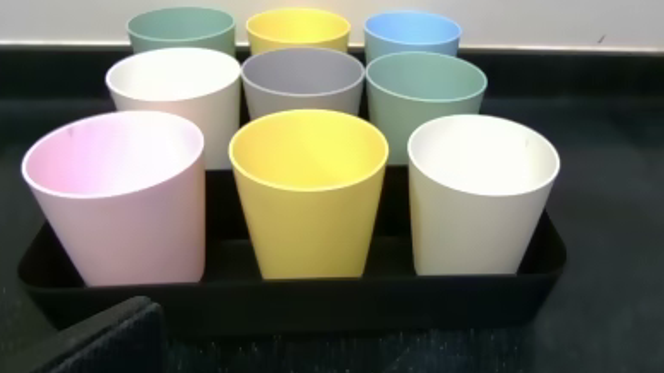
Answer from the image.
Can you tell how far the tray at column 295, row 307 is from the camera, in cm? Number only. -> 27
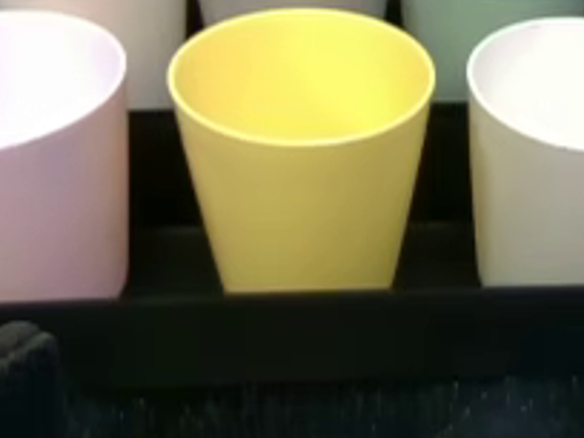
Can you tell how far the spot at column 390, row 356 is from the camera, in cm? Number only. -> 28
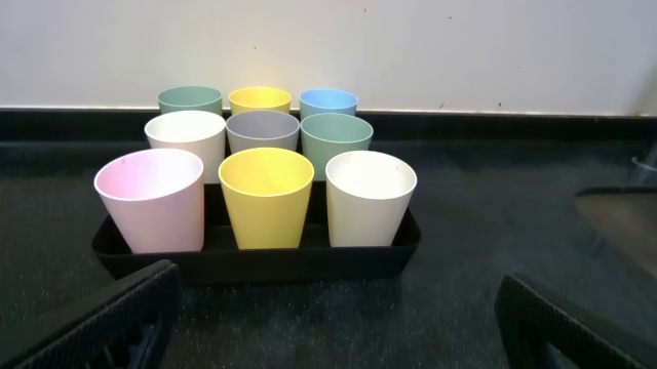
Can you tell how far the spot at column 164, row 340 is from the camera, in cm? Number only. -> 9
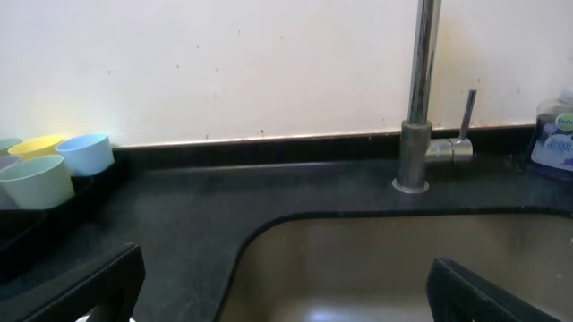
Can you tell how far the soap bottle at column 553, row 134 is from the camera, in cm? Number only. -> 38
